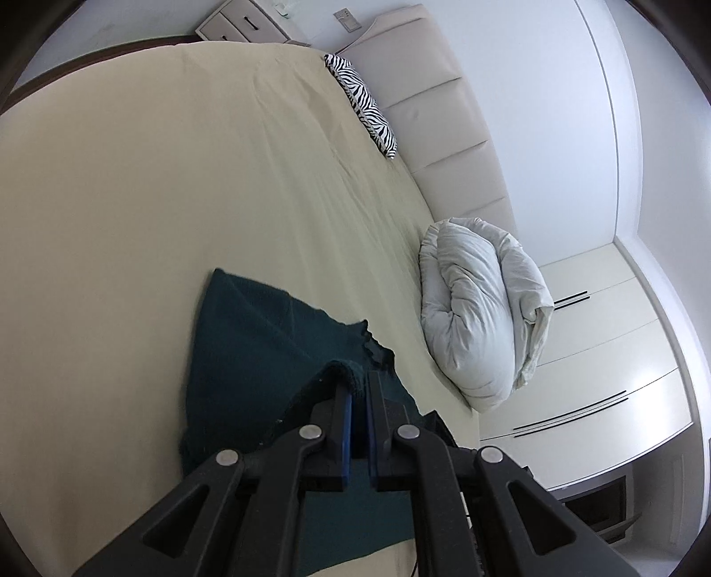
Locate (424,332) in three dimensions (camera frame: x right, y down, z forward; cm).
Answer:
(19.0, 6.9, 73.0)

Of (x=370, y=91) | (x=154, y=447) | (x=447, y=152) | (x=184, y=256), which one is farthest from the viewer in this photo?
(x=447, y=152)

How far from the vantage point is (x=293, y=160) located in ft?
1.18

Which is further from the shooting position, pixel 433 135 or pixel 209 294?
pixel 433 135

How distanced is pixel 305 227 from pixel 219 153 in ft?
0.50

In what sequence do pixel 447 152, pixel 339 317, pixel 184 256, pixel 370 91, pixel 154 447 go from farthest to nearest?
pixel 447 152 → pixel 370 91 → pixel 339 317 → pixel 184 256 → pixel 154 447

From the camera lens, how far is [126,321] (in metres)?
0.12

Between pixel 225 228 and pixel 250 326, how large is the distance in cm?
9.3

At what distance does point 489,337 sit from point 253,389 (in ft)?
2.02

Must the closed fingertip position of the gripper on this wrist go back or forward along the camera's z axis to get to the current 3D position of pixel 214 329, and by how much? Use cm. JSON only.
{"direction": "forward", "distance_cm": 5.2}

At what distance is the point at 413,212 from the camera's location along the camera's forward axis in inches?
45.25

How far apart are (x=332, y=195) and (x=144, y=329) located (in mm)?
389

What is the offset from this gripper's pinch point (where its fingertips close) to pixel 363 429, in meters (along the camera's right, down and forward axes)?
(0.004, 0.015, -0.027)

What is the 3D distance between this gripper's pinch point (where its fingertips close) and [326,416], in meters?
0.04

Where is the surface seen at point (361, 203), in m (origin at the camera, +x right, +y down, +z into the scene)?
(0.013, -0.226, 0.571)

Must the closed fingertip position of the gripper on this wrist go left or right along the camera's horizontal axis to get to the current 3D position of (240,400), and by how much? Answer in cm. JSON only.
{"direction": "left", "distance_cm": 8.5}

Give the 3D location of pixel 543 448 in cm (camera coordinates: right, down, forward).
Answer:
(133.8, 100.5, 141.2)

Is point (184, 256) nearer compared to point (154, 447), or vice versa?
point (154, 447)

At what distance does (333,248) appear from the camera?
400 millimetres

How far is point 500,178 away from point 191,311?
1834 mm

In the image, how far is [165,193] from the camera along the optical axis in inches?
6.58

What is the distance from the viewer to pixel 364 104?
35.51 inches

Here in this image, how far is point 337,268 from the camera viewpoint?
1.284 feet

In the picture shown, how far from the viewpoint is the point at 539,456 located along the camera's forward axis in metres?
1.39

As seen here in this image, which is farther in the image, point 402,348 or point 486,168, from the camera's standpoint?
point 486,168

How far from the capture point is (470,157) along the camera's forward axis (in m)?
1.32

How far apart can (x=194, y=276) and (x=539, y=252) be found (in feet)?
8.53
